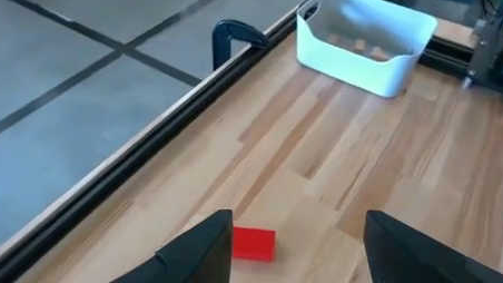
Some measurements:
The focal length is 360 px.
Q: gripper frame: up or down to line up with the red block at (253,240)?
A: Down
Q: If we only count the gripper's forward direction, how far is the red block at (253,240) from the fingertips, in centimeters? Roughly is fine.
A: ~23 centimeters
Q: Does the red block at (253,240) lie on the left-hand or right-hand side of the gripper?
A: Left
